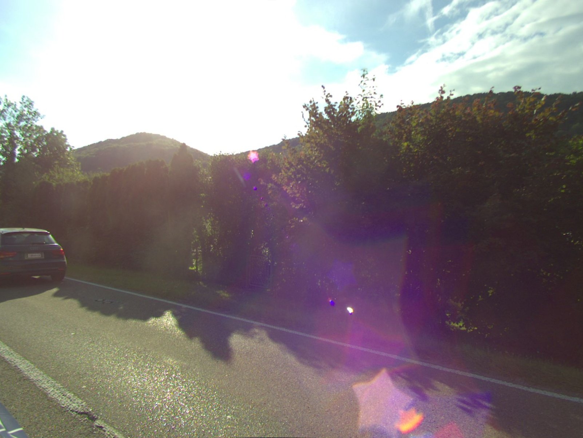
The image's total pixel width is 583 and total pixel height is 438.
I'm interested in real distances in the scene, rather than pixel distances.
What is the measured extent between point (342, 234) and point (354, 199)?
2.74 feet

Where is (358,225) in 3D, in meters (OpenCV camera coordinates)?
(1.24, 0.12, 6.80)

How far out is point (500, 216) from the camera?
221 inches

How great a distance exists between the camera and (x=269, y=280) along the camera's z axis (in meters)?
12.8

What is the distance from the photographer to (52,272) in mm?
7740

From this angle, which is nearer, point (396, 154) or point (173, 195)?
point (396, 154)

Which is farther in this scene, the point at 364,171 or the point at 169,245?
the point at 169,245

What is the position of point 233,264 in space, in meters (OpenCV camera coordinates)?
(-1.94, 1.48, 12.04)

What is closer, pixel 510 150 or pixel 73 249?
pixel 510 150

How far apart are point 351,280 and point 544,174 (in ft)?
16.8

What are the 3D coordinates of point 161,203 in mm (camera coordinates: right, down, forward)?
(-5146, -590, 14197)

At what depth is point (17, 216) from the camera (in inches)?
995

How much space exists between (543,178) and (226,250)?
27.9 ft

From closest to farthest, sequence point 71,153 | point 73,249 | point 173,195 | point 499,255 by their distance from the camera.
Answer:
point 499,255 < point 73,249 < point 173,195 < point 71,153

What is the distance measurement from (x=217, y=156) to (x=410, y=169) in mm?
6120

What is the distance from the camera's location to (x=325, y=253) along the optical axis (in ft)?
31.0

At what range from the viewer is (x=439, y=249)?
7533 mm

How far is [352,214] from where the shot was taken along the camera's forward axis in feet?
24.2

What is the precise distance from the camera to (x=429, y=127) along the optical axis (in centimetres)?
832

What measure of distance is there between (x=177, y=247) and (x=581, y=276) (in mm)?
11743

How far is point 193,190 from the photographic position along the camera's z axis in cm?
1257

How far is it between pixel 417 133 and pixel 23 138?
42780 millimetres

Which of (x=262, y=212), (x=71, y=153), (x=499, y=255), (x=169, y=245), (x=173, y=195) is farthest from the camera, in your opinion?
(x=71, y=153)
